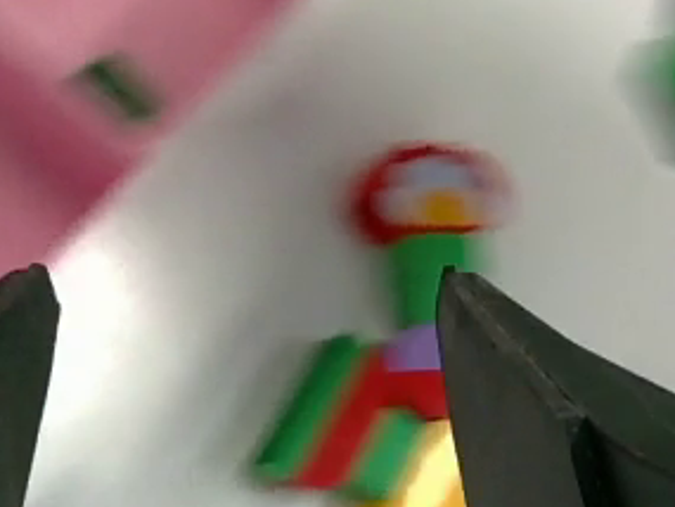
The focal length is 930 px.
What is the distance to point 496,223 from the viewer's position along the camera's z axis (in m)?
0.46

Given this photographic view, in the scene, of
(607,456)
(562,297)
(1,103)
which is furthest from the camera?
(562,297)

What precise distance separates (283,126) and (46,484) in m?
0.18

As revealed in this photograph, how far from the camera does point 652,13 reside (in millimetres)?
542

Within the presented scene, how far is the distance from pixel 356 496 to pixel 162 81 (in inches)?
7.44

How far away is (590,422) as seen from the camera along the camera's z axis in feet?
0.29

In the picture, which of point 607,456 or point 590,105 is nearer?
point 607,456

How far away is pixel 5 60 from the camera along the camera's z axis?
30.1 centimetres

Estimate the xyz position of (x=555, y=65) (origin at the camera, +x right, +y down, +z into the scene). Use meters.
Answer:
(0.116, -0.102, 0.499)

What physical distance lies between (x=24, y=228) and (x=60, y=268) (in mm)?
21

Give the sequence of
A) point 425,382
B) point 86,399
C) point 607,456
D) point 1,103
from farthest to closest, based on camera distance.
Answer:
point 425,382 > point 86,399 > point 1,103 > point 607,456

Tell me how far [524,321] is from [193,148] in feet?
0.96

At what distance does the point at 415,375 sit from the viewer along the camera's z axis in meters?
0.38

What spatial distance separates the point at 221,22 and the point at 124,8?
4.5 cm

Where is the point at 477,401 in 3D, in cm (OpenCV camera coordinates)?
(1.8, 1.9, 12.5)

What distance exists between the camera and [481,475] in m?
0.12

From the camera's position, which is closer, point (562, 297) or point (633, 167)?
point (562, 297)

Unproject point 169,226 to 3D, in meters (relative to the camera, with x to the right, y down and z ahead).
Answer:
(-0.070, -0.012, 0.382)

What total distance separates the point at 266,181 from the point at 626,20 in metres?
0.25

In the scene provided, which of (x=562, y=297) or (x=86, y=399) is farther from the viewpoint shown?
(x=562, y=297)

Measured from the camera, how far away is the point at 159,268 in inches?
14.83

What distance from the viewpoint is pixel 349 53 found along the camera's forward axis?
1.453ft

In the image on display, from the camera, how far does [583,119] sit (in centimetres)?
49.7
